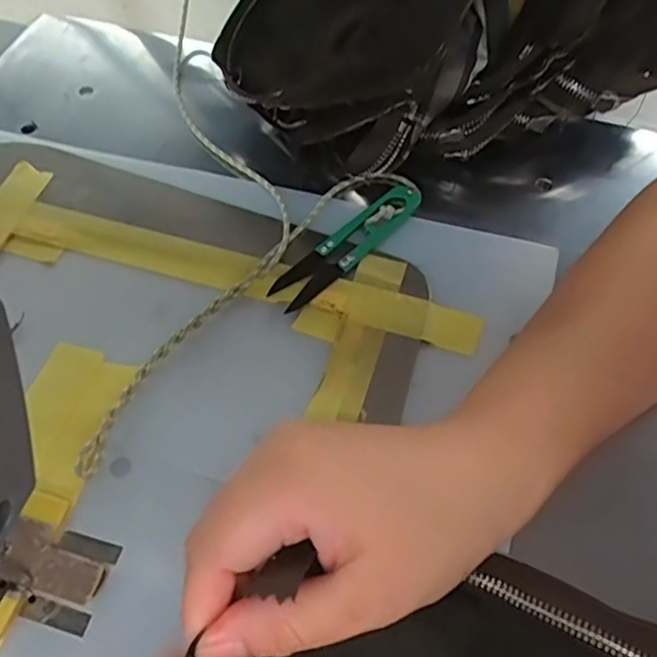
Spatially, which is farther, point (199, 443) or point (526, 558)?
point (199, 443)

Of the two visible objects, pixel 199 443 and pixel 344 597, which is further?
pixel 199 443

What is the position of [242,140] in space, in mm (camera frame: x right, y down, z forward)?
(-57, -124, 410)

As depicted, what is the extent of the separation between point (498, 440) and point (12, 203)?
29.4cm

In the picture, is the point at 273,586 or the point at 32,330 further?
the point at 32,330

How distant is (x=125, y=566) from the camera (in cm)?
24.9

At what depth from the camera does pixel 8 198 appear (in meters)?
0.355

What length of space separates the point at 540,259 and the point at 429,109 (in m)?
0.100

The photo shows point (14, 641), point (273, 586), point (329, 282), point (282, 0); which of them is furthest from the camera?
point (282, 0)

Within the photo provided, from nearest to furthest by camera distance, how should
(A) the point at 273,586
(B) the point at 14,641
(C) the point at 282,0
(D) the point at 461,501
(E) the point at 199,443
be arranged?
(A) the point at 273,586 < (D) the point at 461,501 < (B) the point at 14,641 < (E) the point at 199,443 < (C) the point at 282,0

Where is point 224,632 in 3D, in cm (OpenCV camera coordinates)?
(-3.1, 9.1, 18.7)

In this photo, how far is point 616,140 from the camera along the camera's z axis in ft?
1.293

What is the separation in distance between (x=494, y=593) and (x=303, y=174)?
25.7cm

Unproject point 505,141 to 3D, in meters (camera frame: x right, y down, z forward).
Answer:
(0.109, -0.115, 0.382)

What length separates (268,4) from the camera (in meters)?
0.369

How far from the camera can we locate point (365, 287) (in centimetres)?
32.2

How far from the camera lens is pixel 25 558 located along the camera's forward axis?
0.800 ft

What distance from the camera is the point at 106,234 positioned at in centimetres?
34.2

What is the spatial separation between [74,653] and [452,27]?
12.66 inches

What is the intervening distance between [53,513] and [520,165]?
32.9cm

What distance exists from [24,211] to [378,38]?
0.215m

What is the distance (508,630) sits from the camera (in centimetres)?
22.5

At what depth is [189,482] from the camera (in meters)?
0.270
